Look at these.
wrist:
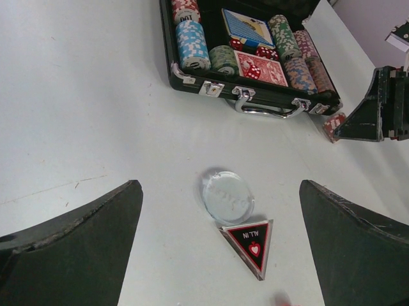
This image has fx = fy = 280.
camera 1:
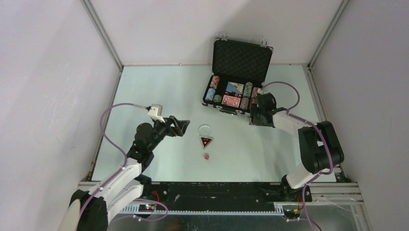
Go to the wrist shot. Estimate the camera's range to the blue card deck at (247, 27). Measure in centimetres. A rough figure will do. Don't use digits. forty-six centimetres
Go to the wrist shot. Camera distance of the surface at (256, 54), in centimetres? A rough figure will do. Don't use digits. forty-five centimetres
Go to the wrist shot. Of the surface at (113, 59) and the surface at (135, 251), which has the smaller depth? the surface at (135, 251)
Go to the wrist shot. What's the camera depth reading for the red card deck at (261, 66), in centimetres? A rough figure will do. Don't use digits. forty-three centimetres
